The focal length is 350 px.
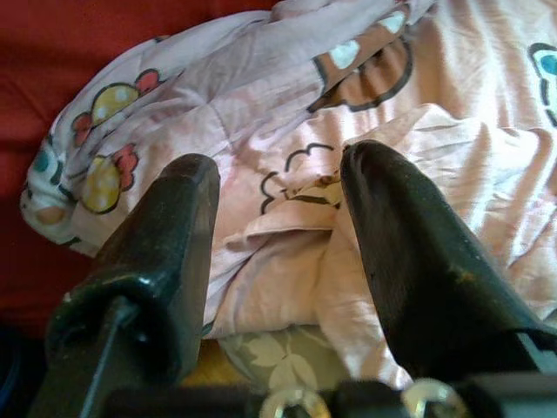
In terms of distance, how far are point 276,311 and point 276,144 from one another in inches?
6.86

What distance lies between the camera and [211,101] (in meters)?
0.363

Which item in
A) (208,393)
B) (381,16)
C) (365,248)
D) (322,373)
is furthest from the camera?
(381,16)

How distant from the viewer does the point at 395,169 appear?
7.5cm

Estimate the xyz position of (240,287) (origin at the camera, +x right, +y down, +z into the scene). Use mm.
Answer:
(-31, 69, 299)

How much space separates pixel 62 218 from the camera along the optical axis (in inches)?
15.79

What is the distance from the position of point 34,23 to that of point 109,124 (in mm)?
109

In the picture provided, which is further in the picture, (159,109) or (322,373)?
(159,109)

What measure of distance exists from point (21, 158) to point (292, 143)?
0.313m

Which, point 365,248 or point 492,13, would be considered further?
point 492,13

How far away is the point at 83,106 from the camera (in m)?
0.379

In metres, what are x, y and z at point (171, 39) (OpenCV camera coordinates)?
(-0.124, -0.199, 0.410)

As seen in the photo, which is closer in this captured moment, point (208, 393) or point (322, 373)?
point (208, 393)

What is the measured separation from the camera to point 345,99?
395 millimetres

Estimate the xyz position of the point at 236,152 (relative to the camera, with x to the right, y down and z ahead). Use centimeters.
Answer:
(-4.3, -5.8, 37.0)

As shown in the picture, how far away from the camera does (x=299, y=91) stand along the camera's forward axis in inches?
15.04

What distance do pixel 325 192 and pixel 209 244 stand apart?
0.810ft

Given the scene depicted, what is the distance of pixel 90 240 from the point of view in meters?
0.389

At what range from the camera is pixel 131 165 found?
0.350m

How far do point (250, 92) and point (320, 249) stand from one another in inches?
7.28

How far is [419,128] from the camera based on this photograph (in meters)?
0.259

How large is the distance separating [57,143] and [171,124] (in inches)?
5.22

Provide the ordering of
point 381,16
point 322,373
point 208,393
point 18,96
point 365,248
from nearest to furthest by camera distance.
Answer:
point 208,393
point 365,248
point 322,373
point 18,96
point 381,16
